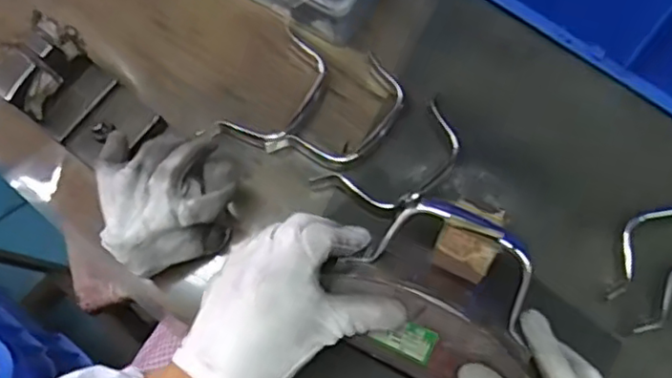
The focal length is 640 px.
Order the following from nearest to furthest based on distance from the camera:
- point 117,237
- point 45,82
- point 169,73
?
point 117,237 < point 45,82 < point 169,73

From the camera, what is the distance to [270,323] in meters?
0.35

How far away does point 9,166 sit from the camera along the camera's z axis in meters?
0.49

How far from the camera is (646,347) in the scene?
0.43 meters

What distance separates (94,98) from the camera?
0.47 meters

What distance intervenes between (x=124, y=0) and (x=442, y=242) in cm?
36.3

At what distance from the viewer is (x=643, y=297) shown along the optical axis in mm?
435

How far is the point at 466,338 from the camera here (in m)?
0.36

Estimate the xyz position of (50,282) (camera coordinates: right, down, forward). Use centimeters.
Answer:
(-56.8, 18.5, 126.3)

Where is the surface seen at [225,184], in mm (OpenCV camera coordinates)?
(-73, -3, 420)

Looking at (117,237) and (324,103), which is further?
(324,103)

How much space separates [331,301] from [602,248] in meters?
0.21

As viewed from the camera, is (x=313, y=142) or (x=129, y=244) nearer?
(x=129, y=244)

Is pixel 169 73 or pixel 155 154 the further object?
pixel 169 73

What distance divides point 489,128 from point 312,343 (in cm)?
22.2

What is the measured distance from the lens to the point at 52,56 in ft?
1.45

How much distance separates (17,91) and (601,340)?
0.43 m

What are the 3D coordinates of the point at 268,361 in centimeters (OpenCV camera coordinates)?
(-3.7, 9.4, 34.7)

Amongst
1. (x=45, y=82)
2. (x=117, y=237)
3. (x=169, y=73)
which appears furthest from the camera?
(x=169, y=73)

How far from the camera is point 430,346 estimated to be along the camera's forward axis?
0.37 metres

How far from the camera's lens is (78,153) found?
0.47m

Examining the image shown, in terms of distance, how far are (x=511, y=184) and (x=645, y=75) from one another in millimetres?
127

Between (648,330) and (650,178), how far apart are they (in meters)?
0.11
